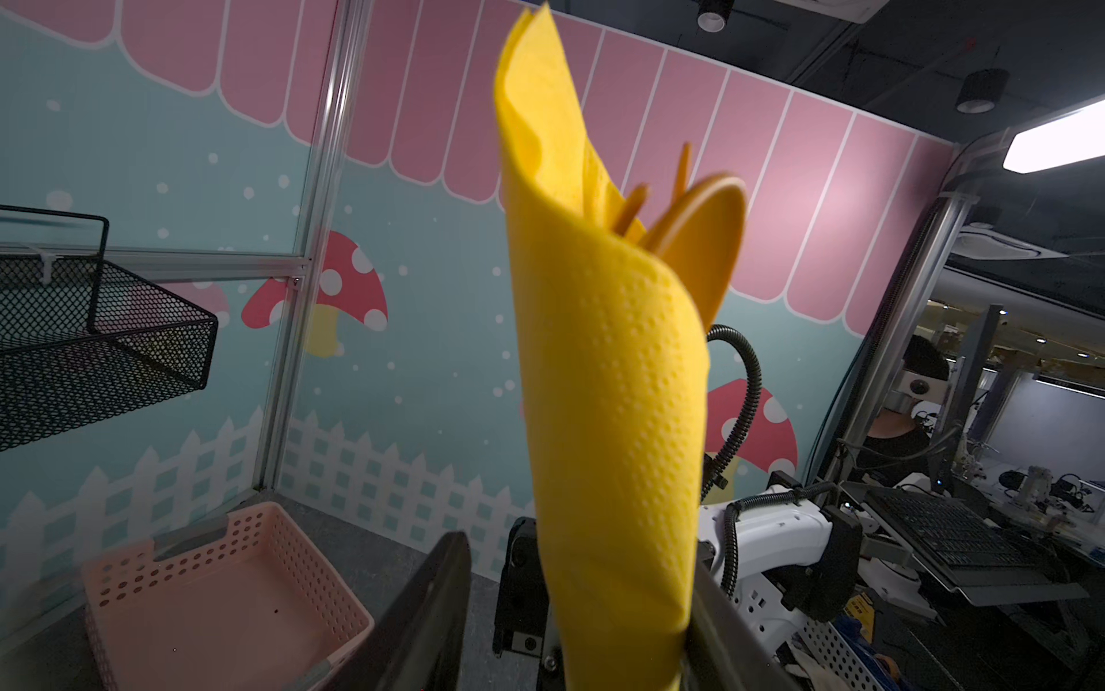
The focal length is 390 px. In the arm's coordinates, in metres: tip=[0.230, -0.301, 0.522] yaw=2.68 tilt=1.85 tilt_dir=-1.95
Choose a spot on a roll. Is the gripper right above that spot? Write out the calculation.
Roll: pixel (611, 390)
Where the gripper would land: (556, 557)
Offset right in the picture ≈ -0.005 m, after correcting for the viewing angle (in raw pixels, the point is right of the landing spot)
Offset up in the picture ≈ -0.026 m, after correcting for the viewing angle (in raw pixels, the point is above the landing spot)
Picture right, in the arm's axes = (cos(yaw), sin(yaw)) = (cos(2.68), sin(2.68)) = (-0.895, 0.445)
Picture up, in the arm's axes = (-sin(yaw), cos(yaw)) = (-0.445, -0.895)
Move = offset right * picture right + offset up * picture up = -0.005 * (-0.895, 0.445) + (-0.026) * (-0.445, -0.895) = (0.016, 0.021) m
Target = tip + move = (0.230, -0.301) + (0.016, 0.021) = (0.246, -0.280) m
Length of the move = sqrt(0.016^2 + 0.021^2) = 0.026 m
Lined up (within 0.02 m)? 0.026 >= 0.02, so no
